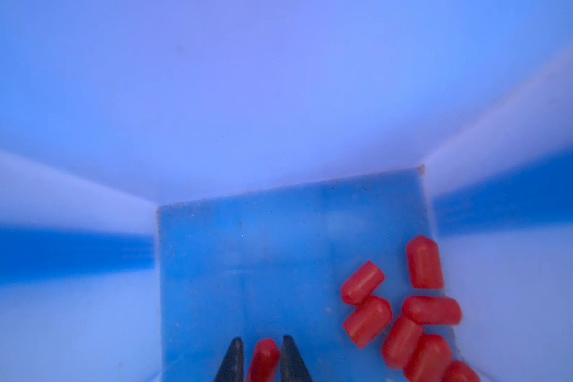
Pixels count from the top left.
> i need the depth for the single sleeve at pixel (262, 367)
10.4 centimetres.
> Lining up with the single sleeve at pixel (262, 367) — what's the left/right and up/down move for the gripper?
Left by 0.1 centimetres, then down by 1.4 centimetres.
